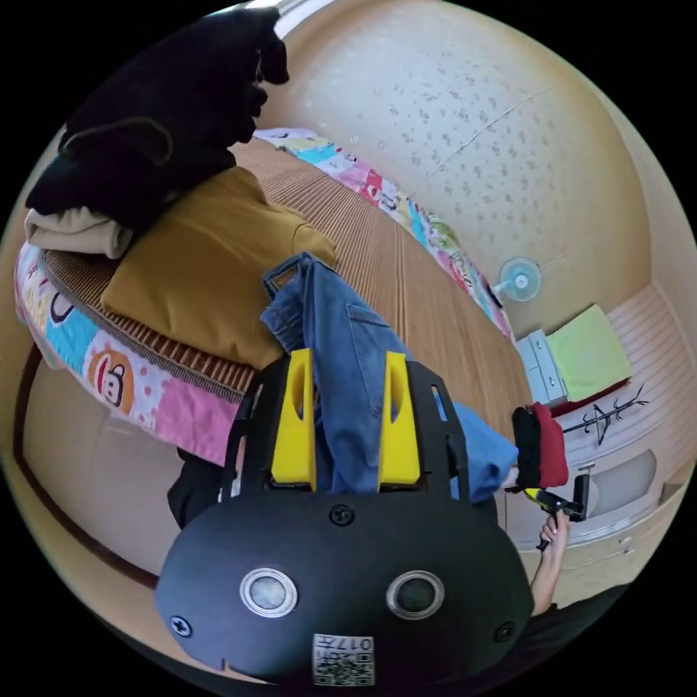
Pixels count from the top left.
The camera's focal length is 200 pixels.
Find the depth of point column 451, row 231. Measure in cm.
I'd estimate 110.6 centimetres.
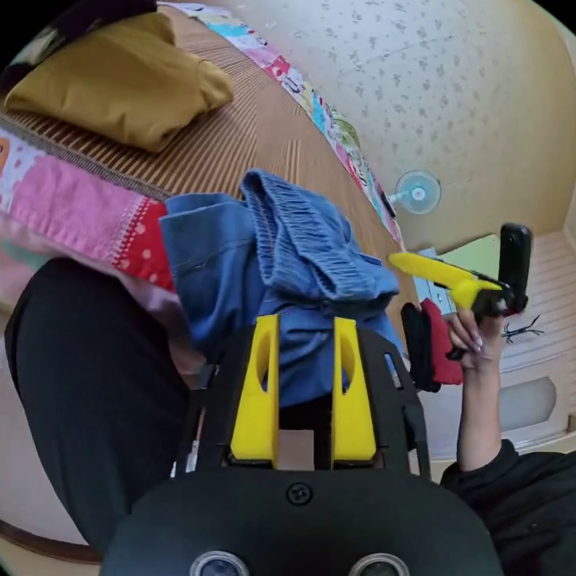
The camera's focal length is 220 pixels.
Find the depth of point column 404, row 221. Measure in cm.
I'd estimate 197.5 centimetres.
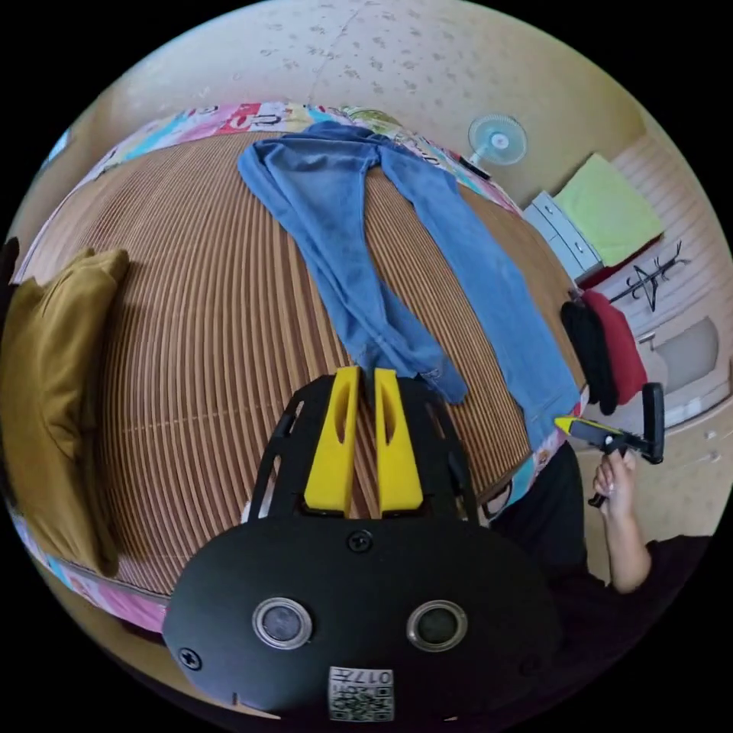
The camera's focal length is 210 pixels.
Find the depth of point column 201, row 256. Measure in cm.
I'd estimate 15.7 centimetres.
